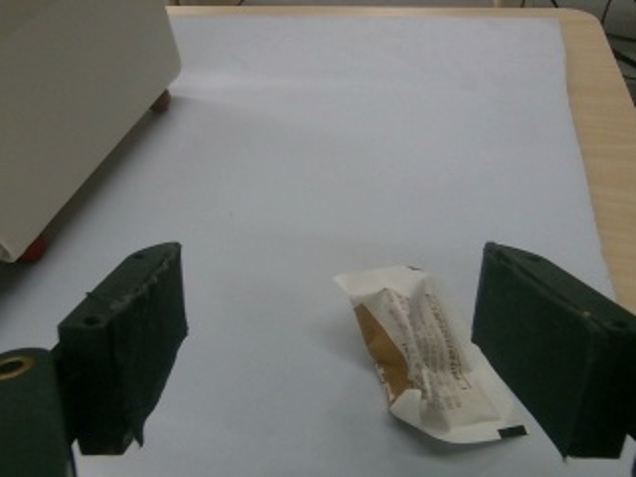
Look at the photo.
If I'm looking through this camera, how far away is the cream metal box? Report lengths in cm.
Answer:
15.8 centimeters
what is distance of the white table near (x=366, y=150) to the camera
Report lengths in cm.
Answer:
23.2 centimeters
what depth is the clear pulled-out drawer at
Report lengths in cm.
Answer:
No clear pulled-out drawer in view, so I can't say.
